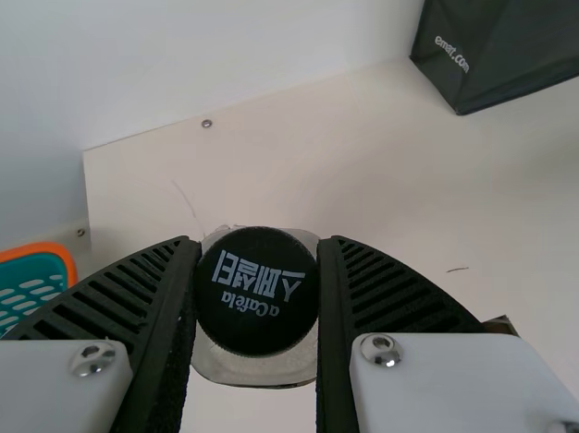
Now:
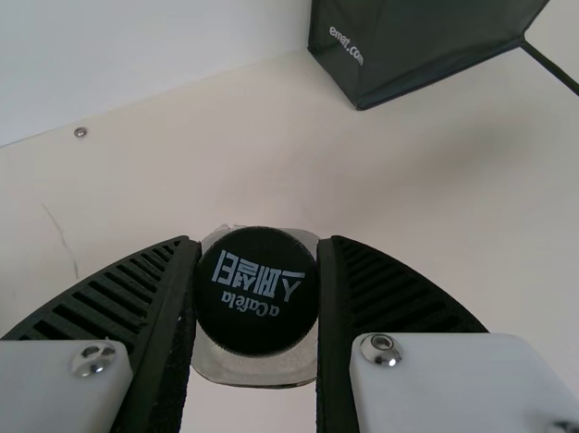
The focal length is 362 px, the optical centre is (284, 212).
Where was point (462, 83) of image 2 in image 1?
[567, 92]
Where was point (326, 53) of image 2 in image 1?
[428, 61]
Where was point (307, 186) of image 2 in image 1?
[408, 182]
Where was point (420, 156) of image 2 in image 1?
[520, 160]
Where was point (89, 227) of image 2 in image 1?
[214, 204]
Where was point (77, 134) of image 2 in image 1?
[203, 125]
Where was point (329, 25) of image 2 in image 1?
[435, 34]
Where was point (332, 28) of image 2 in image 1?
[438, 37]
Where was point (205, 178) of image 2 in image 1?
[314, 169]
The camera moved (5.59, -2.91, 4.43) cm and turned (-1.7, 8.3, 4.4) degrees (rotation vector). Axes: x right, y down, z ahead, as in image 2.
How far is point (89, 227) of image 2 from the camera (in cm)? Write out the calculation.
Same point in image 1: (214, 204)
Lens distortion: small
Without the rotation = (214, 204) rotated by (1.7, -8.3, -4.4) degrees = (157, 200)
Shift in x = 157 - 89 = 68 px
Pixels from centre = 157 - 284 = -127 px
Depth = (focal length * move right - pixels from centre * move ahead) / shift = (362 * 5.59 - (-127) * 4.43) / 68 = (2023.58 - (-562.61)) / 68 = 2586.19 / 68 = 38.0 cm
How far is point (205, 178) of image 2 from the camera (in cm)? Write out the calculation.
Same point in image 1: (314, 169)
Lens distortion: small
Without the rotation = (314, 169) rotated by (1.7, -8.3, -4.4) degrees = (258, 158)
Shift in x = 258 - 205 = 53 px
Pixels from centre = 258 - 284 = -26 px
Depth = (focal length * move right - pixels from centre * move ahead) / shift = (362 * 5.59 - (-26) * 4.43) / 53 = (2023.58 - (-115.18)) / 53 = 2138.76 / 53 = 40.4 cm
